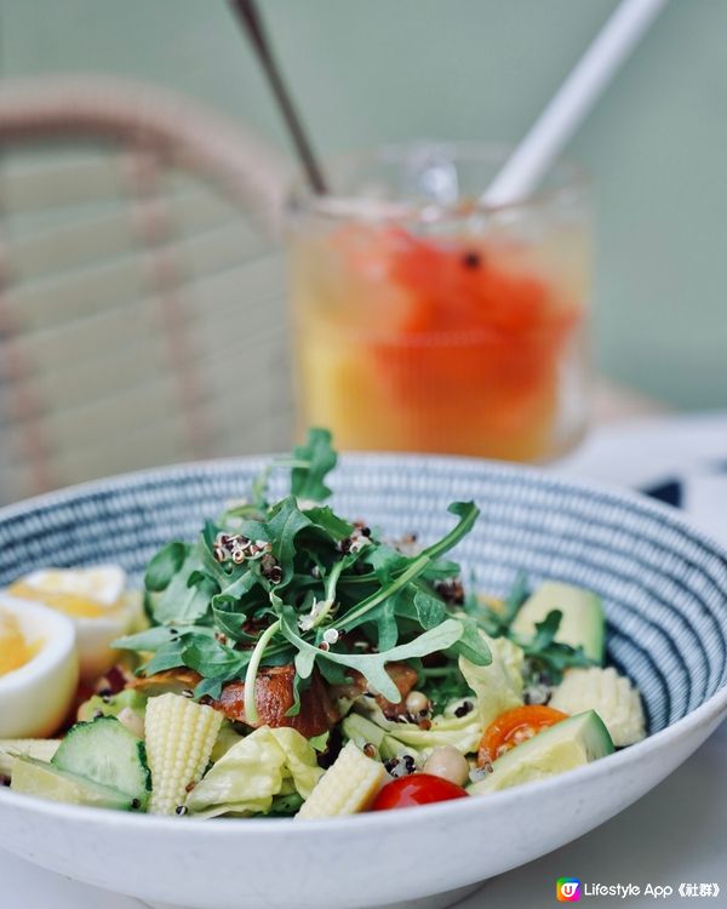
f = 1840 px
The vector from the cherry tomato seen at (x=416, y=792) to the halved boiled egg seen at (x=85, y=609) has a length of 14 cm.
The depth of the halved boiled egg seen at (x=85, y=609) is 53 cm.
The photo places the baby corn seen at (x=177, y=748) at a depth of 45 cm.
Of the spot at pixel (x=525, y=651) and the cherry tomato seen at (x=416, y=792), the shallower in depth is the cherry tomato seen at (x=416, y=792).
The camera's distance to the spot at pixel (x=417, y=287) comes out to 64 cm.
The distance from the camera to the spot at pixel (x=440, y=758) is 46 cm.
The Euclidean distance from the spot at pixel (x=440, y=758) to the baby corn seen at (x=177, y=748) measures 7 cm.
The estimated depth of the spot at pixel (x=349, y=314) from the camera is 66 cm.
